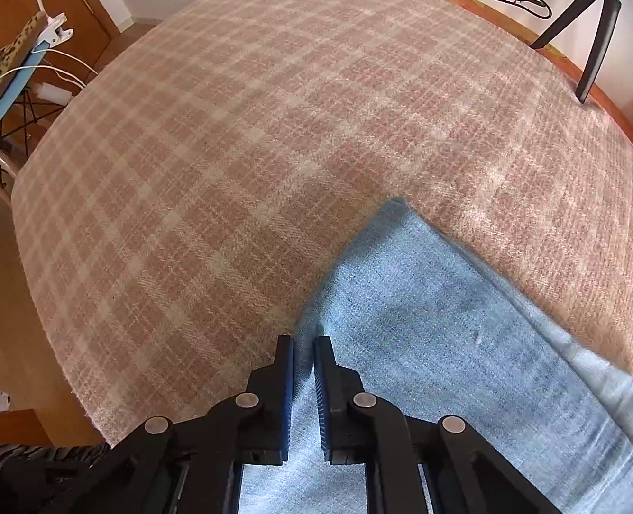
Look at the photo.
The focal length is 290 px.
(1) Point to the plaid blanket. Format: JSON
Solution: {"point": [272, 128]}
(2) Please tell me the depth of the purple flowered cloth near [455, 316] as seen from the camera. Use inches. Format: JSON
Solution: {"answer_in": null}
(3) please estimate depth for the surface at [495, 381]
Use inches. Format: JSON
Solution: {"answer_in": 4.8}
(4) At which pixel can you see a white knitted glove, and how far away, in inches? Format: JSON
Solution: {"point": null, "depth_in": null}
